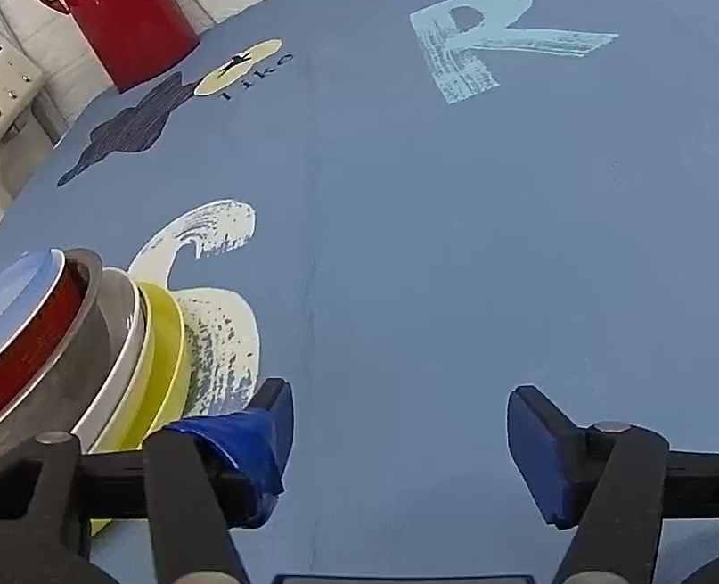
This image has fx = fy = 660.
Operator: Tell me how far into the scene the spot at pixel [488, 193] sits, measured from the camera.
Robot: 30.8 centimeters.
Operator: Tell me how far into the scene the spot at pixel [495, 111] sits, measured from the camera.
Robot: 35.8 centimeters.
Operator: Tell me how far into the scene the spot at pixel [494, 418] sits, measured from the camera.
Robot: 21.8 centimeters.
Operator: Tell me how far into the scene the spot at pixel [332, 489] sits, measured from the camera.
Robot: 22.7 centimeters.
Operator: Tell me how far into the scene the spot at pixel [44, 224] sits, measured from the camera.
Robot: 58.5 centimeters.
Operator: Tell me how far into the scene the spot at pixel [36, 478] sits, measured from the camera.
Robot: 8.3 centimeters.
